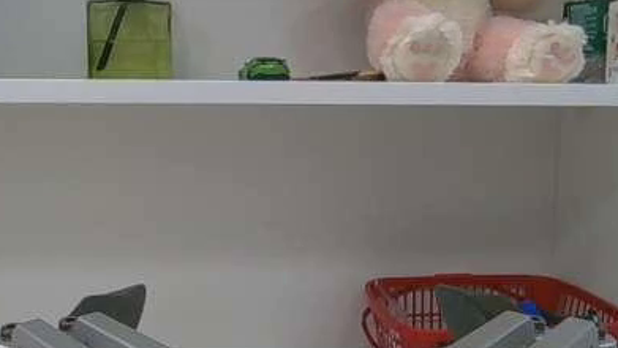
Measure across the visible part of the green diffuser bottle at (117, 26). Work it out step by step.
True size ≈ 8.9 cm
Opposite edges: (87, 26), (171, 26)
Apparent size = 171 - 87 = 84 px
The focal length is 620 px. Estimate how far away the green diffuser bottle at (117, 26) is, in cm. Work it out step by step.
Depth = focal length * true size / apparent size = 620 * 8.9 / 84 = 65.7 cm
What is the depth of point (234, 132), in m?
0.73
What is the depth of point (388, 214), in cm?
75.5
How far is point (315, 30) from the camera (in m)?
0.73
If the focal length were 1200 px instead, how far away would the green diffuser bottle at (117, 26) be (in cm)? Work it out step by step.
Depth = focal length * true size / apparent size = 1200 * 8.9 / 84 = 127.1 cm
